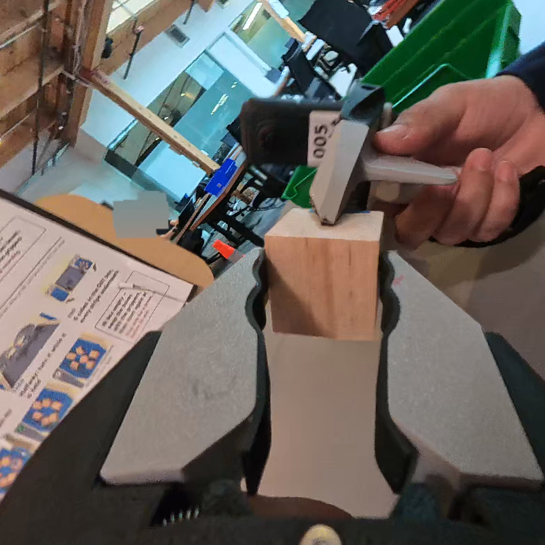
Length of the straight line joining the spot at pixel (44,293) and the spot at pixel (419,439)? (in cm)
48.2 centimetres

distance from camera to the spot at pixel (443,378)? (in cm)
7.5 centimetres

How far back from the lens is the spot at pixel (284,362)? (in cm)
47.1 centimetres

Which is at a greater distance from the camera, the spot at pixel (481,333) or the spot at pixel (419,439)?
the spot at pixel (481,333)

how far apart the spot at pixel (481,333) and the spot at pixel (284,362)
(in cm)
40.0 centimetres

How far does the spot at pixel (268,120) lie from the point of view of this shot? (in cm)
26.8 centimetres

